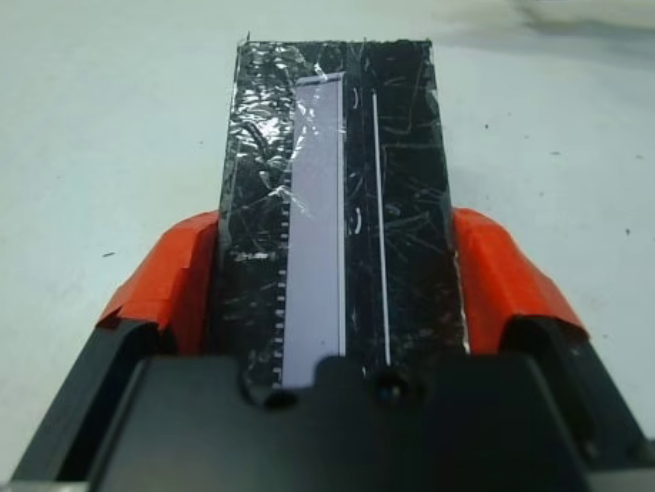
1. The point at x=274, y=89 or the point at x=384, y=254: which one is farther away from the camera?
point at x=274, y=89
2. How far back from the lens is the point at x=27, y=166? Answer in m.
0.16
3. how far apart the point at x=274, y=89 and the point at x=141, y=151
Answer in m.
0.07
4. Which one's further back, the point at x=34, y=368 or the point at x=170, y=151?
point at x=170, y=151
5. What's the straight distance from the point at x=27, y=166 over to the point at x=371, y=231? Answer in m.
0.13
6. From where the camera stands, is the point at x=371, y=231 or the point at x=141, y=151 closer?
point at x=371, y=231
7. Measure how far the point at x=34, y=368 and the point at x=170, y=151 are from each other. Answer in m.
0.09
